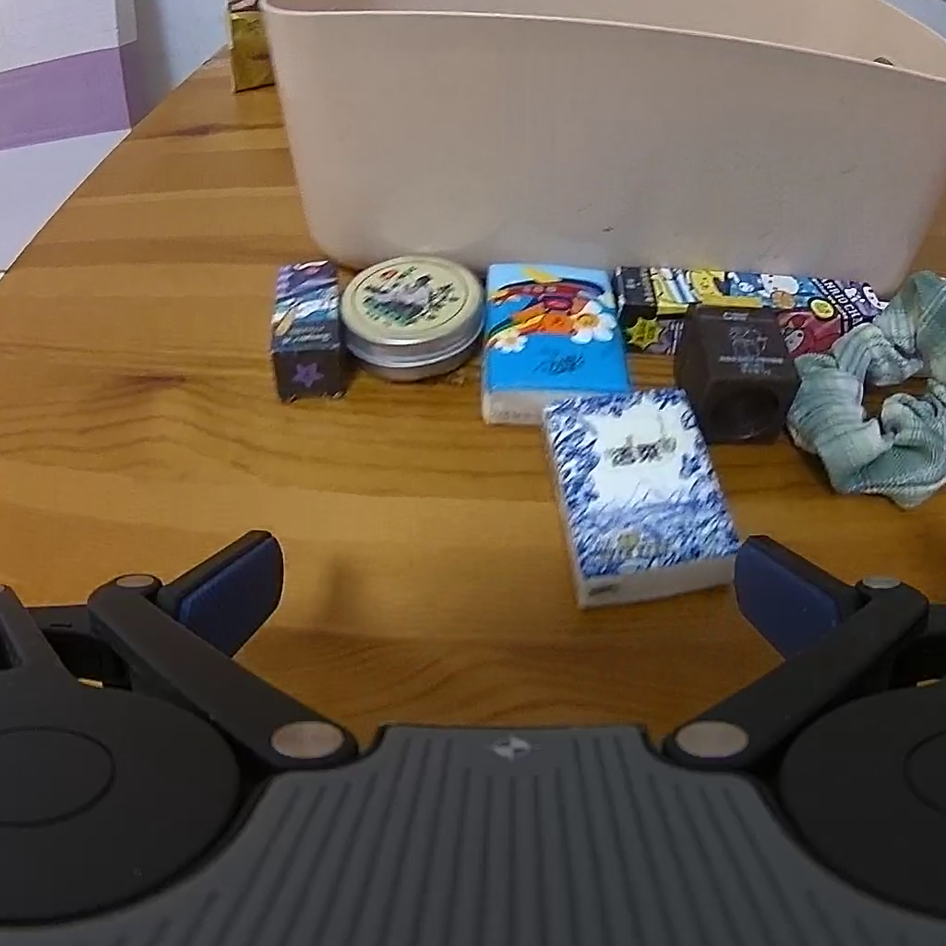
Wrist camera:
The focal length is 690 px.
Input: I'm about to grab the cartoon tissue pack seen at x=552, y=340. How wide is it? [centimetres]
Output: Around 4.7 centimetres, I'd say.
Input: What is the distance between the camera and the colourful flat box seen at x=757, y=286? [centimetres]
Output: Estimated at 25.2 centimetres.
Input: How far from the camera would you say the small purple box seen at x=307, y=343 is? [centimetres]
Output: It's 22.3 centimetres away.
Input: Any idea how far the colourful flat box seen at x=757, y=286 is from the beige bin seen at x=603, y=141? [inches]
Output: Straight line: 3.3 inches.
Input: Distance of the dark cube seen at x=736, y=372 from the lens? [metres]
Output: It's roughly 0.207 metres from the lens.
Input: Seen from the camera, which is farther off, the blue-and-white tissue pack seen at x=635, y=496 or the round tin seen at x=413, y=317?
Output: the round tin
